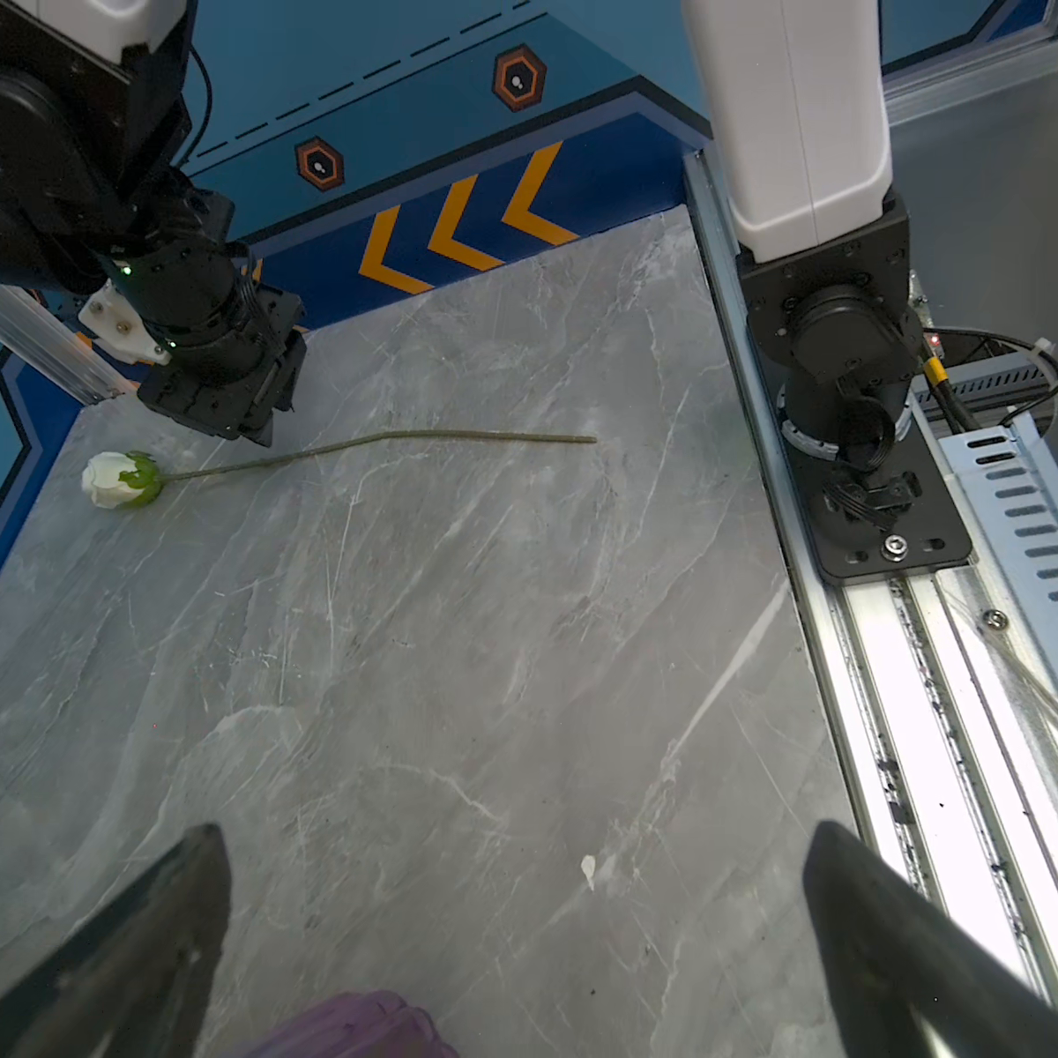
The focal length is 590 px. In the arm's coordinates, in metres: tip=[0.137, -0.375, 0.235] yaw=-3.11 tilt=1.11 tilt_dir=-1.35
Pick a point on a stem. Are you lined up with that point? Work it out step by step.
Stem: at (390, 435)
Where the gripper would land if lowered vertically: (683, 927)
Offset right in the image ~ -0.183 m
Offset up in the image ~ 0.323 m
Image right, in the arm's axes = (cos(yaw), sin(yaw)) = (cos(-3.11), sin(-3.11)) = (-1.000, -0.032)
Image up, in the arm's axes = (-sin(yaw), cos(yaw)) = (0.032, -1.000)
Move = offset right * image right + offset up * image up = -0.183 * (-1.000, -0.032) + 0.323 * (0.032, -1.000) = (0.193, -0.317) m
New position = tip + move = (0.137, -0.375) + (0.193, -0.317) = (0.330, -0.692) m
Length of the move = sqrt(0.193**2 + (-0.317)**2) = 0.371 m
Lined up (within 0.02 m)? 0.371 >= 0.02, so no
